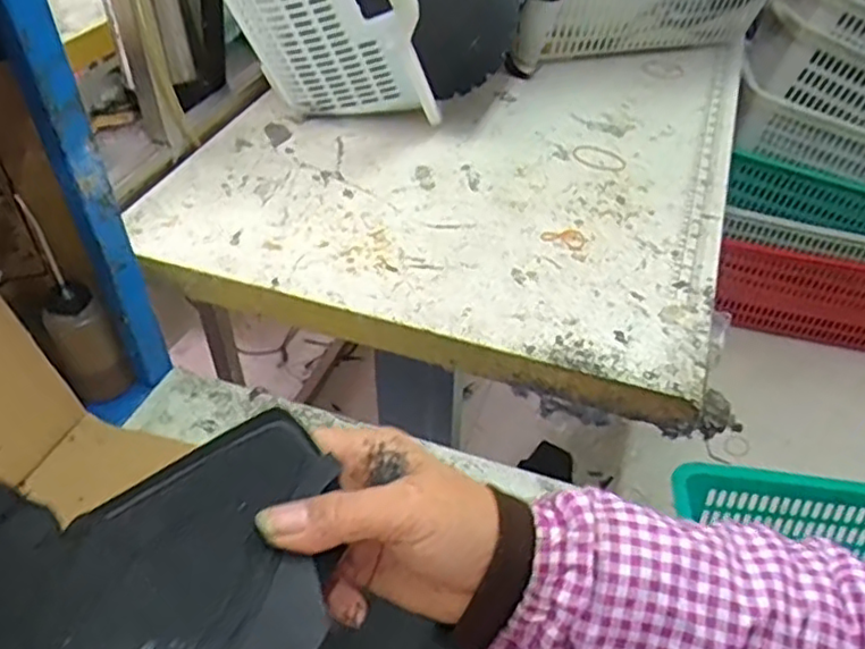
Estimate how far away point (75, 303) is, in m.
0.54
